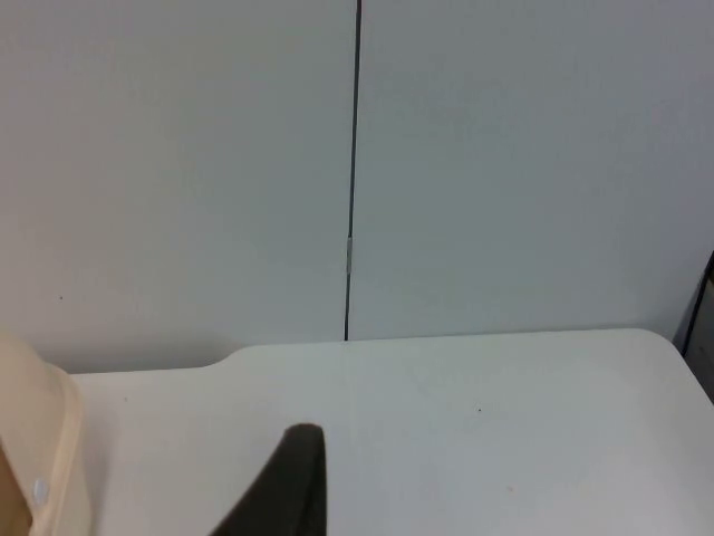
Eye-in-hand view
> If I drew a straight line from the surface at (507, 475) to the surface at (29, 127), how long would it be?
Roughly 0.514 metres
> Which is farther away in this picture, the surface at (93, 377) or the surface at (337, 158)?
The surface at (93, 377)
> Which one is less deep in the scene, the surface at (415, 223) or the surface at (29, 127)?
The surface at (29, 127)
